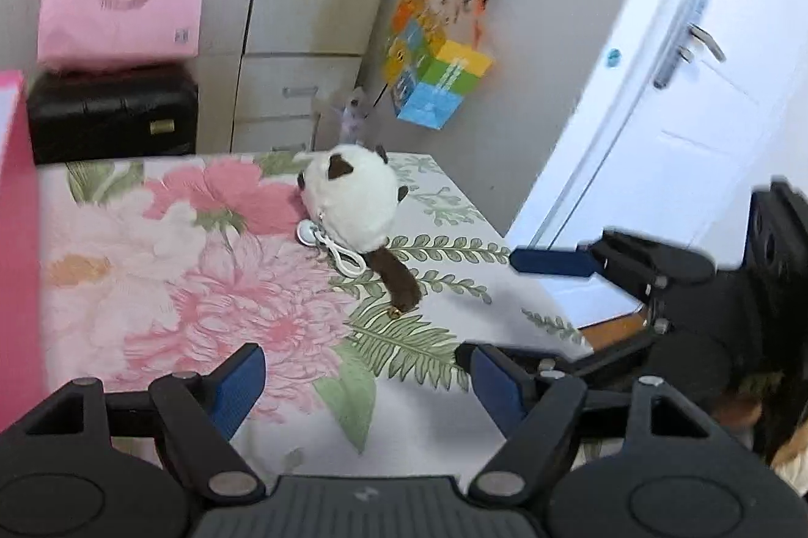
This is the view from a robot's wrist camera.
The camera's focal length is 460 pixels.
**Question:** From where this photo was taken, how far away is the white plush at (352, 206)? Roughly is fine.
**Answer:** 34 centimeters

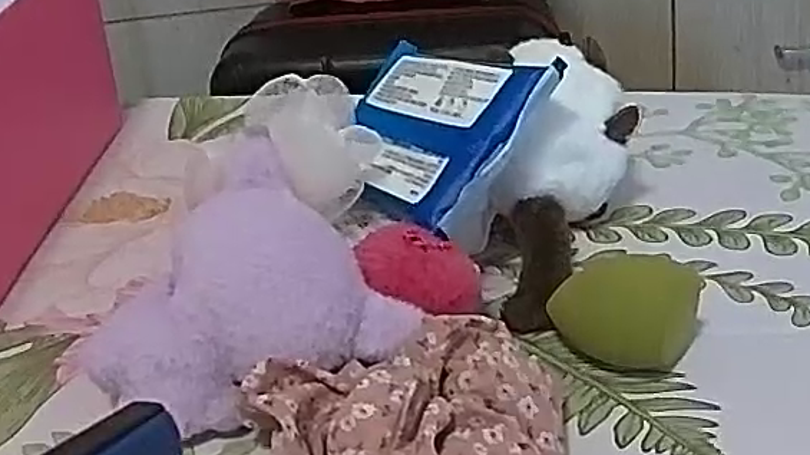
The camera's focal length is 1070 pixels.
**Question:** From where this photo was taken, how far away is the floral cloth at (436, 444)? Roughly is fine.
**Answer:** 31 centimeters

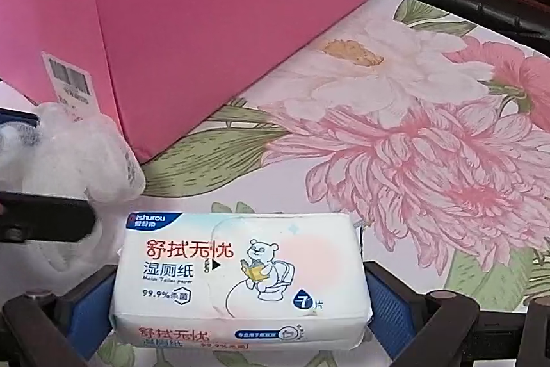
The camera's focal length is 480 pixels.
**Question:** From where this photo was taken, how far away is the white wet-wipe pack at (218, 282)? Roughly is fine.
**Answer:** 13 centimeters

